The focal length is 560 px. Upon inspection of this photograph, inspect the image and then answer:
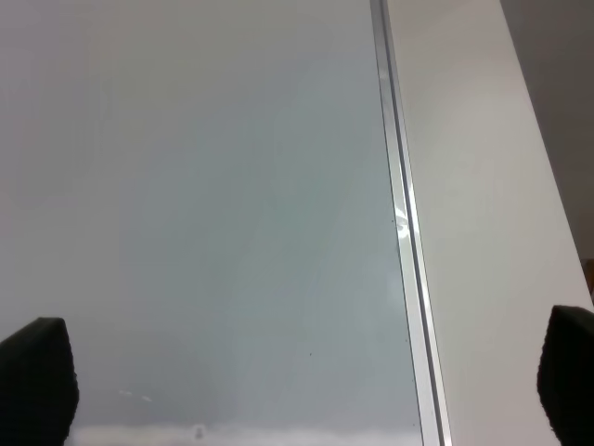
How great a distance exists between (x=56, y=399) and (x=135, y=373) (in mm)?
263

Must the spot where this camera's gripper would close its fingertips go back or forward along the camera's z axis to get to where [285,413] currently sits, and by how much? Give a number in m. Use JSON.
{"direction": "forward", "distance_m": 0.231}

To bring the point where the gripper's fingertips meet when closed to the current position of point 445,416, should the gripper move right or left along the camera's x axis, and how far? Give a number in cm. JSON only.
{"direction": "right", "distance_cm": 8.9}

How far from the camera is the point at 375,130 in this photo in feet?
1.608

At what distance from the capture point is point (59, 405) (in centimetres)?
11.1

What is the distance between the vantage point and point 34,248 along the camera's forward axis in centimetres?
40.3

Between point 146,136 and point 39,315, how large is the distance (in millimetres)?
167

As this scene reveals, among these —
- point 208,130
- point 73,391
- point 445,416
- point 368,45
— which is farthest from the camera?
point 368,45

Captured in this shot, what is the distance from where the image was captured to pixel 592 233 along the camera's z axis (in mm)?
1093

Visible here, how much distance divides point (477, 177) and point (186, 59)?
28.2 centimetres

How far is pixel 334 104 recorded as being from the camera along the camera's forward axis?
19.88 inches

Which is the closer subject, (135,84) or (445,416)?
(445,416)

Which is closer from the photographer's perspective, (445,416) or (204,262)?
(445,416)

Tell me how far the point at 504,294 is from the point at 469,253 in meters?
0.039

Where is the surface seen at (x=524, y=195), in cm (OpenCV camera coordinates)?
(18.7, -2.5, 45.8)

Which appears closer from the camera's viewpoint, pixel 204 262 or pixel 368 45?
pixel 204 262

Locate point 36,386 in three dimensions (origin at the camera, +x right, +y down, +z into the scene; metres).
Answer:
(-0.046, 0.029, 0.102)

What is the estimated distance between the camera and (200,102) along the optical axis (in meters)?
0.492

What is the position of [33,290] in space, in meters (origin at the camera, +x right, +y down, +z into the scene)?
(-0.179, 0.044, 0.387)

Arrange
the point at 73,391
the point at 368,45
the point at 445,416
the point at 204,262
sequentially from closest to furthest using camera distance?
the point at 73,391
the point at 445,416
the point at 204,262
the point at 368,45

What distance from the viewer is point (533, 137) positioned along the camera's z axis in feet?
1.628

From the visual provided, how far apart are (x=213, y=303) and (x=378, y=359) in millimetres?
119

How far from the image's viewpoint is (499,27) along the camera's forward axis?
23.25 inches

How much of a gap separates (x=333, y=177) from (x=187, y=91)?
156 millimetres

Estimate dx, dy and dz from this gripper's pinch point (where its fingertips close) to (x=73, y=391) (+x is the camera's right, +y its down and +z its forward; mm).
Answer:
(-52, 4, 0)

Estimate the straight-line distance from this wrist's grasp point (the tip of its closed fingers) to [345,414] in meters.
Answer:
0.249

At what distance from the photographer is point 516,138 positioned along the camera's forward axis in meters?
0.495
